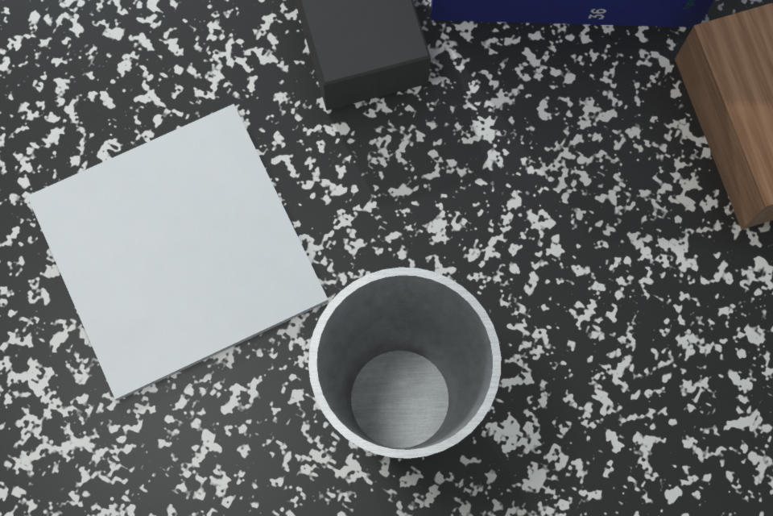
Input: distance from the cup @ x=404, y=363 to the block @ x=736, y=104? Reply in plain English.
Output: About 7.3 inches apart.
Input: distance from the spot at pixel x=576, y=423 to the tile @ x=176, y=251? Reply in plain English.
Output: About 7.6 inches apart.
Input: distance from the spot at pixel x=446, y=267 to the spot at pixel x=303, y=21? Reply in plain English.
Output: About 5.1 inches apart.
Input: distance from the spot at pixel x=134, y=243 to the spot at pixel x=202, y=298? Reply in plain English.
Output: About 1.6 inches apart.
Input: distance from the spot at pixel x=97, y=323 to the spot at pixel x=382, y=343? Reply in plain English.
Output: About 5.0 inches apart.
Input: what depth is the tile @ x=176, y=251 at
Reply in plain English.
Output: Depth: 22.6 inches.
